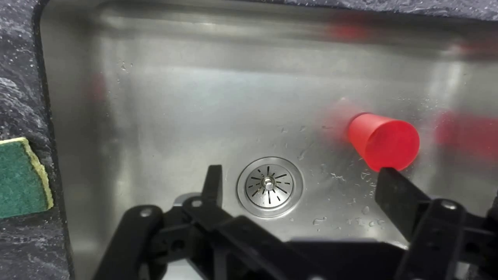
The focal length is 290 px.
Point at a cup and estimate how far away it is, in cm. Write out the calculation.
Pixel: (383, 141)
Edge pixels: (375, 171), (388, 117)
Apparent span = √((388 − 375)² + (171 − 117)²) = 56 px
Real span ≈ 7.8 cm
Depth = focal length × real span ÷ apparent span = 290 × 7.8 ÷ 56 = 40.4 cm
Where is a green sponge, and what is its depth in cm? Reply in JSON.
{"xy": [21, 182], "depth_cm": 31.2}
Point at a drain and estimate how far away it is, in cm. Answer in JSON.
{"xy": [268, 186], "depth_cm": 50.6}
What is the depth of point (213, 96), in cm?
44.7
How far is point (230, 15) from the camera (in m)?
0.402
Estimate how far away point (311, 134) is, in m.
0.479
